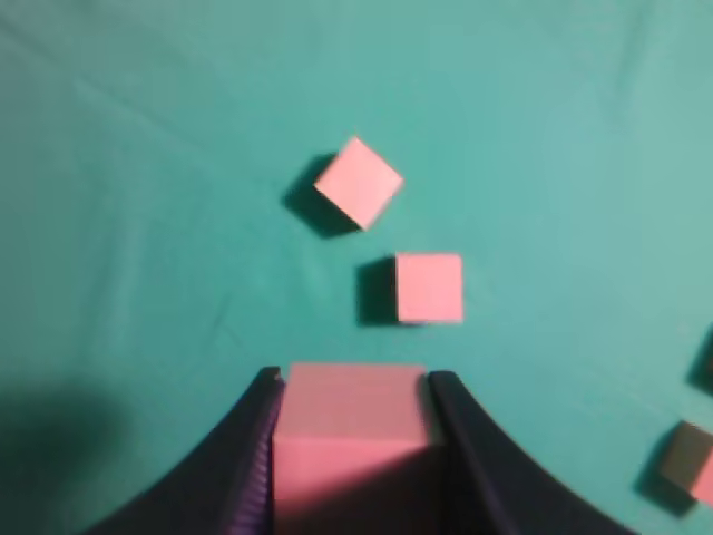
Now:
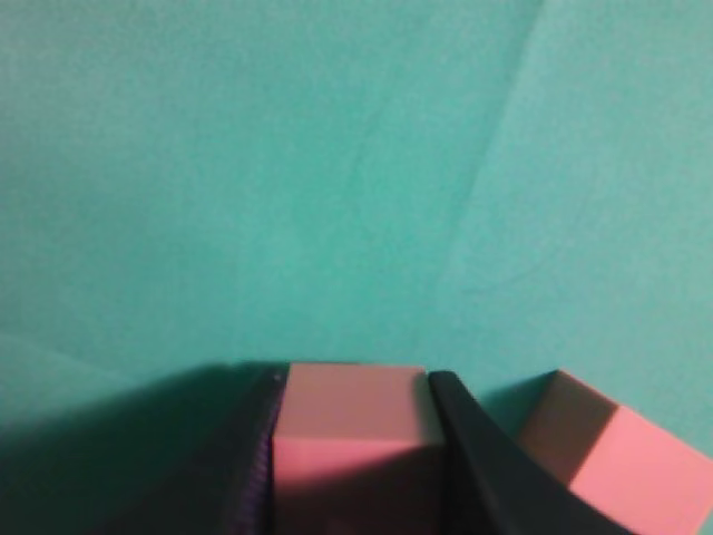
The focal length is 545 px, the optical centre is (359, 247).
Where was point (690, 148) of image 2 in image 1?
[450, 61]
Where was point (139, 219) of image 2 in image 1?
[175, 52]
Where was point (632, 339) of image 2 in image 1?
[406, 152]
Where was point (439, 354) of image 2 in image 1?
[309, 143]
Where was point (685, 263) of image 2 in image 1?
[439, 118]
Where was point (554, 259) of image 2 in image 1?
[373, 105]
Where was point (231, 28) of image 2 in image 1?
out of view
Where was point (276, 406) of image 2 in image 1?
on the gripper
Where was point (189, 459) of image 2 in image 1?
on the gripper
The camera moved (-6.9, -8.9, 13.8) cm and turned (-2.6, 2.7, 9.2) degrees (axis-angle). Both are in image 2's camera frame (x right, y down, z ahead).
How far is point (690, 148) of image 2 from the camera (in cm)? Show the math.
In image 1: (450, 61)
Lens distortion: small
Corrected for the turn = (450, 61) rotated by (2.6, -2.7, -9.2) degrees = (392, 24)
Disparity in x = 392 - 690 = -298 px
Pixels from centre = 392 - 359 = 33 px
Depth = (focal length * move right - pixels from centre * move ahead) / disparity = (545 * (-6.9) - 33 * 13.8) / (-298) = (-3760.5 - 455.4) / (-298) = -4215.9 / (-298) = 14.1 cm
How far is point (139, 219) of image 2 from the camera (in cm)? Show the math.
In image 1: (175, 52)
Lens distortion: small
Corrected for the turn = (175, 52) rotated by (2.6, -2.7, -9.2) degrees = (111, 55)
Disparity in y = 55 - 219 = -164 px
Pixels from centre = 55 - 247 = -192 px
Depth = (focal length * move down - pixels from centre * move ahead) / disparity = (545 * (-8.9) - (-192) * 13.8) / (-164) = (-4850.5 - (-2649.6)) / (-164) = -2200.9 / (-164) = 13.4 cm
